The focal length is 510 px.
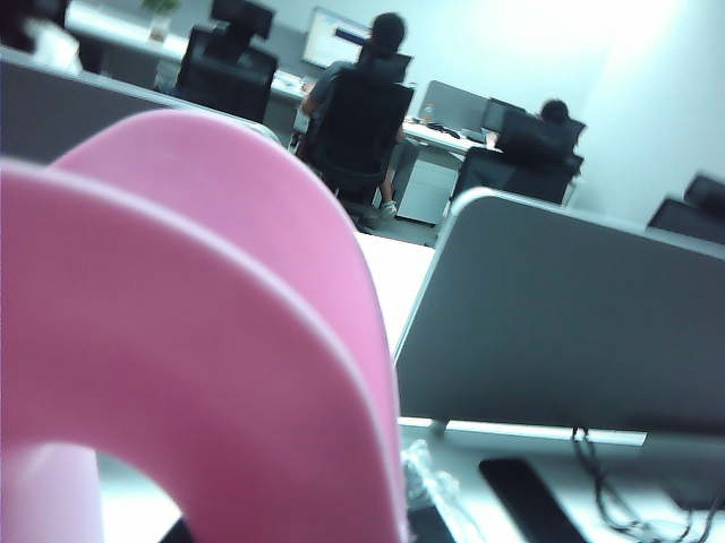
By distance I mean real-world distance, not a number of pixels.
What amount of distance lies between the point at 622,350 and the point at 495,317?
0.212 m

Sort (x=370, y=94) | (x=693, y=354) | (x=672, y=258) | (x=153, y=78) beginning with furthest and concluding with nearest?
(x=153, y=78) > (x=370, y=94) > (x=693, y=354) > (x=672, y=258)

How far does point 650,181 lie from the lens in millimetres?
3243

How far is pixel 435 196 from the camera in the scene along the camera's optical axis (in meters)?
4.019

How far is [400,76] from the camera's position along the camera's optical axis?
2815 millimetres

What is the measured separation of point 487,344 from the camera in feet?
2.133

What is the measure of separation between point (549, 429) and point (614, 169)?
10.368ft

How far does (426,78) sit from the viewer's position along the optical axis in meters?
3.719

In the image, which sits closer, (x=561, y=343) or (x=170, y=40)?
(x=561, y=343)

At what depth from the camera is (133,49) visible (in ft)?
10.381

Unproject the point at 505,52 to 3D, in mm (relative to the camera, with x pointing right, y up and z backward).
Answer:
(976, 1553, -3695)

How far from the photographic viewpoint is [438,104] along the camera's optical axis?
3.834 m

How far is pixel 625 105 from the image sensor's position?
3484 millimetres

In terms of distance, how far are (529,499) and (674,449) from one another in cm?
34.1

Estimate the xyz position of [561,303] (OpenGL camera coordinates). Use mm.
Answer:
(240, -42, -645)

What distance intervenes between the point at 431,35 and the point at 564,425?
3397 millimetres

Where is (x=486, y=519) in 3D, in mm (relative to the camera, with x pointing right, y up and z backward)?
(134, -286, -592)

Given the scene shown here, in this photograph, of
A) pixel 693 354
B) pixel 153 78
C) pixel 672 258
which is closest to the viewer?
pixel 672 258

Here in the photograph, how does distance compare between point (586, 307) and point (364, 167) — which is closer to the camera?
point (586, 307)

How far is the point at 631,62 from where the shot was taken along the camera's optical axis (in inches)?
137.42

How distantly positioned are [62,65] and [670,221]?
242.9 centimetres

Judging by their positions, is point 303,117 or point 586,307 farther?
point 303,117

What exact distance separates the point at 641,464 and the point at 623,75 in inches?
136.50
